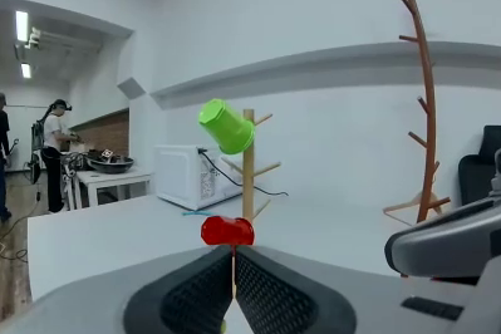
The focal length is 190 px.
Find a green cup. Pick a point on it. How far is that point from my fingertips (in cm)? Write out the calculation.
Where the fingertips would meet: at (242, 237), depth ≈ 11.0 cm
Green cup: at (232, 131), depth ≈ 28.4 cm
Forward = object depth - fingertip depth = 28.4 - 11.0 = 17.4 cm
Right of the fingertips ≈ -0.3 cm
Down from the fingertips ≈ -8.3 cm
Total distance = √(forward² + right² + down²) = √(17.4² + (-0.3)² + (-8.3)²) = 19.3 cm
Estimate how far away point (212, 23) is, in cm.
121.9
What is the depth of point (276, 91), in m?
1.10
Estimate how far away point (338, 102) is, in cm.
89.0
